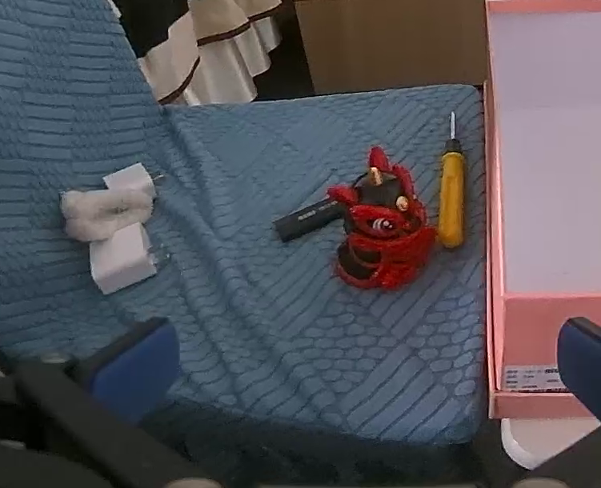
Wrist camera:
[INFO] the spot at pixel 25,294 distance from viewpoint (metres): 0.458
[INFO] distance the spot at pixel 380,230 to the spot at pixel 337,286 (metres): 0.070
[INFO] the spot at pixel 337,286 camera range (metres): 0.438
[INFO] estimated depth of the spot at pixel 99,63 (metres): 0.572
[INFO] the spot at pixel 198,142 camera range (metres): 0.617
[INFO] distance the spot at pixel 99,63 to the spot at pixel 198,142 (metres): 0.136
